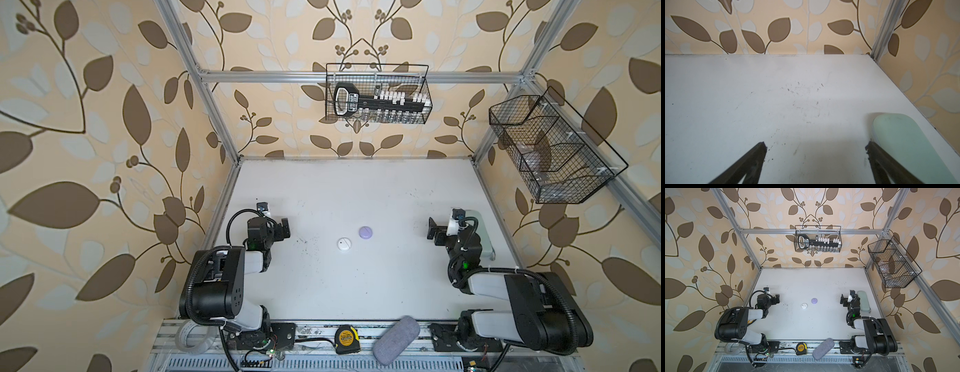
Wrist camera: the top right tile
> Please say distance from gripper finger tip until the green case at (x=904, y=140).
Approx. 5.7 in
